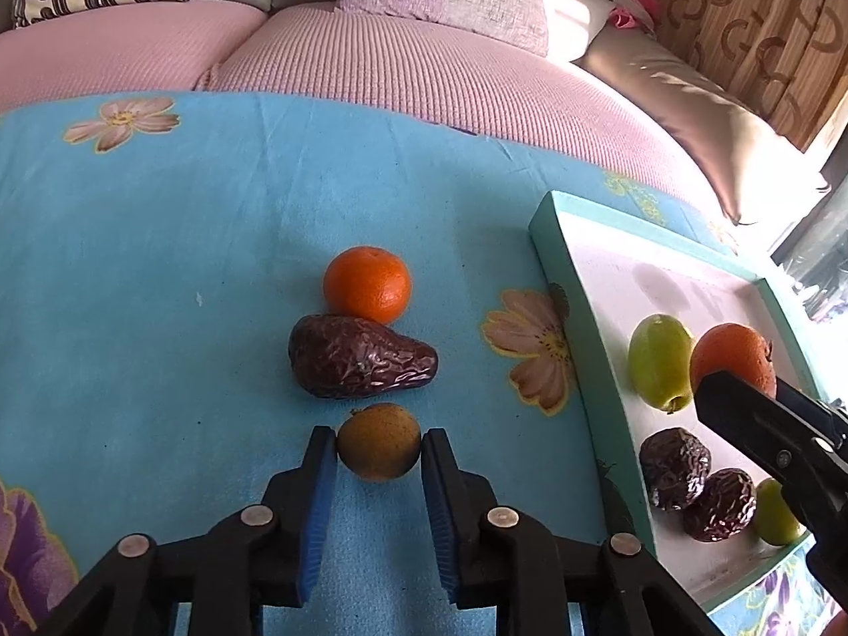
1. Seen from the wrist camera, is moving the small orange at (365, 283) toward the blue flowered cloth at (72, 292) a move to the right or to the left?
Left.
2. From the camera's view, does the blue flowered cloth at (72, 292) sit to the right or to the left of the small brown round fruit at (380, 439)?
Left.
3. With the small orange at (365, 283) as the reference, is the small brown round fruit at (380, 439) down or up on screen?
Down.
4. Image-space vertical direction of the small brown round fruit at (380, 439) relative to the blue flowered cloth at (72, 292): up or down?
Down.
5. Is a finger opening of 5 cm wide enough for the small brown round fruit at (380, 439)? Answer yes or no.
Yes.
